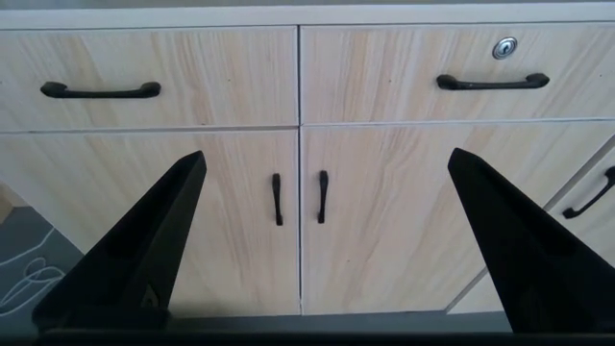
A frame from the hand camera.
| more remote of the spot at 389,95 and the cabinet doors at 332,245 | cabinet doors at 332,245 |
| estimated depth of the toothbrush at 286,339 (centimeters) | Not visible |
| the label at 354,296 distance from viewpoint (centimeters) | No label in view |
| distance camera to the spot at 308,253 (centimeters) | 71 |
